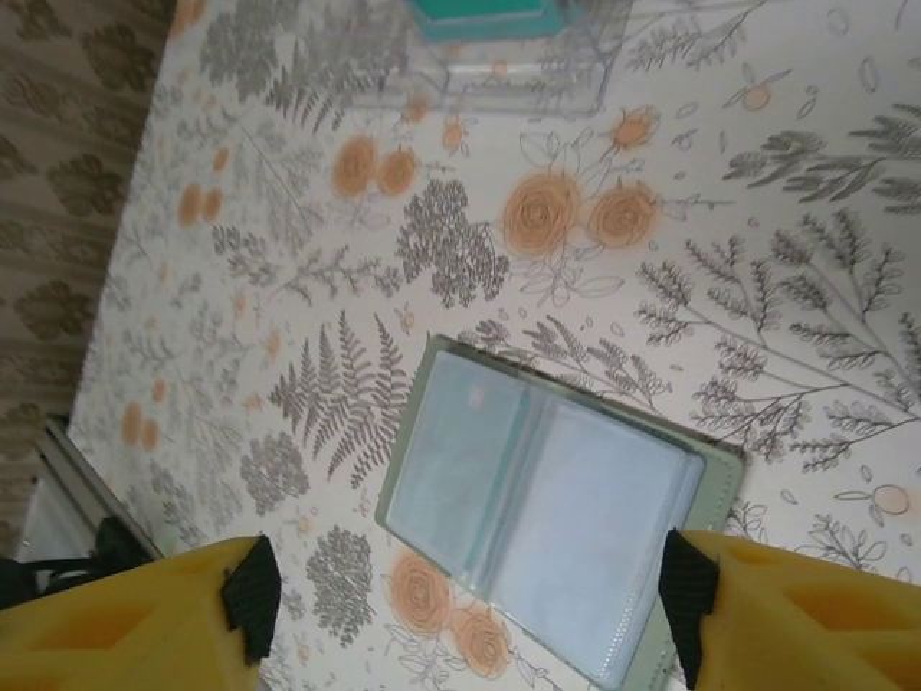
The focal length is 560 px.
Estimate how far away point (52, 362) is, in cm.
62.5
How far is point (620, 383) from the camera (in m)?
0.231
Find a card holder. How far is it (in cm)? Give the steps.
Position in the image: (541, 495)
Edges: (505, 613), (590, 398)
Span in pixels = √((590 - 505)² + (613 - 398)²) = 231 px
Actual span ≈ 10.1 cm
Depth = focal length · actual span / span in pixels = 560 · 10.1 / 231 = 24.5 cm
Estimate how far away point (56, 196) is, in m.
0.587
